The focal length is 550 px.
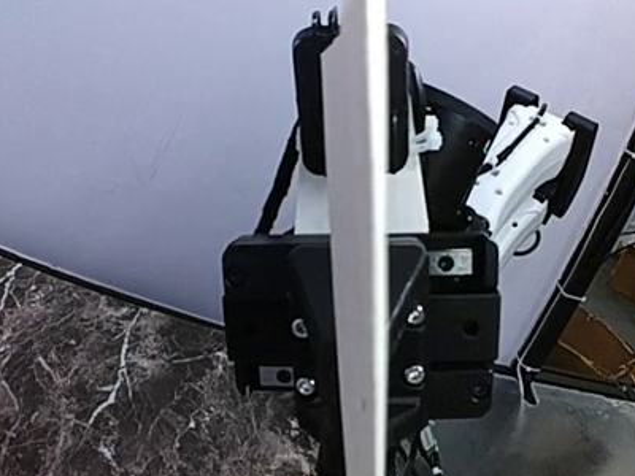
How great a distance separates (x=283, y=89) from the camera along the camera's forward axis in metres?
0.598

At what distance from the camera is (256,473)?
0.480 m

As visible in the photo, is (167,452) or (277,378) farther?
(167,452)

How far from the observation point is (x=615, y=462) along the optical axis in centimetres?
60.9

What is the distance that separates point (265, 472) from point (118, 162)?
1.334 ft

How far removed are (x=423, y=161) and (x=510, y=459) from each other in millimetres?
479

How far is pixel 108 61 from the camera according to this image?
59.6 centimetres

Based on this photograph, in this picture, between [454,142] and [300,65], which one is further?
[454,142]

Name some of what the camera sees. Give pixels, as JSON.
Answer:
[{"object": "letter", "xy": [364, 232]}]

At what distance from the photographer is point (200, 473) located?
1.508 ft

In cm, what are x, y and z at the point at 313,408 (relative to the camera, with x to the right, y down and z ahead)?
(-0.2, 5.5, 17.2)

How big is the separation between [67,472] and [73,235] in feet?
1.215

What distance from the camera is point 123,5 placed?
0.567 meters

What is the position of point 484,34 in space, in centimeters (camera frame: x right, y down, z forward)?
(18.3, -22.6, 55.4)

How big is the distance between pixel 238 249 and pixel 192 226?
0.505 metres

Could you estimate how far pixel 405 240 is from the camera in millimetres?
187

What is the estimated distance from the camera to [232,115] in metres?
0.615

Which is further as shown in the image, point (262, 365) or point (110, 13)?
point (110, 13)
